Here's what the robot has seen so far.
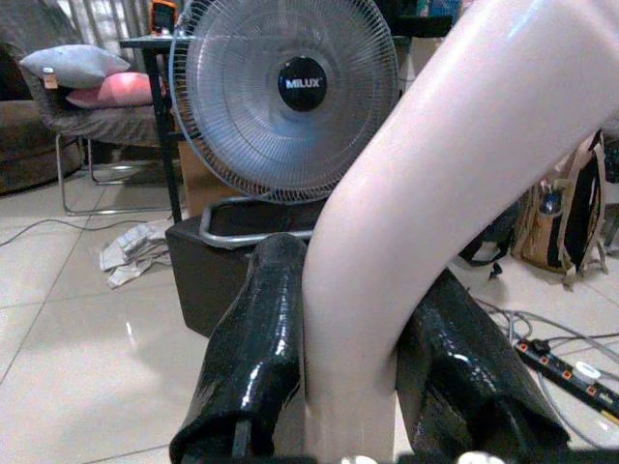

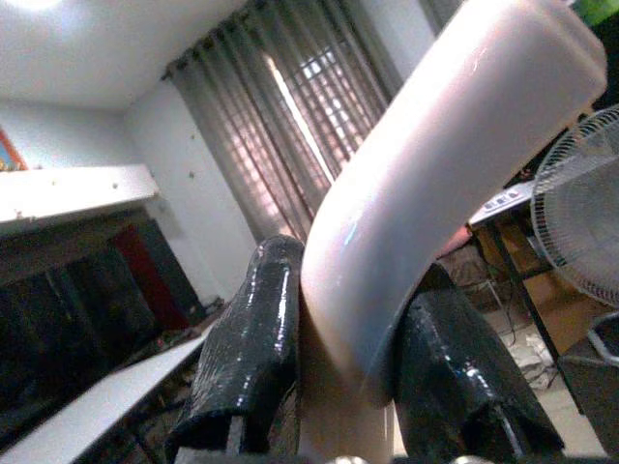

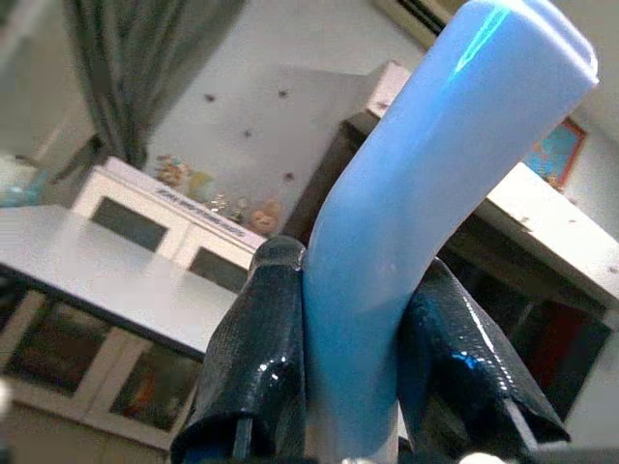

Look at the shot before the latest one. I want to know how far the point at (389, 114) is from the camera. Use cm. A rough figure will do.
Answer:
Depth: 7 cm.
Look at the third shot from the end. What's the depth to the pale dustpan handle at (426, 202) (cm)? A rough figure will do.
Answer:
Depth: 6 cm.
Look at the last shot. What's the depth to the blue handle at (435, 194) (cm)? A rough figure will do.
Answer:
6 cm or so.
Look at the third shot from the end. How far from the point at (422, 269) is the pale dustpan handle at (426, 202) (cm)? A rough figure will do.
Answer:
Roughly 1 cm in a straight line.
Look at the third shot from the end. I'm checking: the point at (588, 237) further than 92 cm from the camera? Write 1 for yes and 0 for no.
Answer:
1
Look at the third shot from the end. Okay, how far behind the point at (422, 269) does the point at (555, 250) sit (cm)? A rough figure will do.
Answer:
About 113 cm further away.
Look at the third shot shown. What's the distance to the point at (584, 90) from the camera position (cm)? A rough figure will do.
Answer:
About 6 cm from the camera.
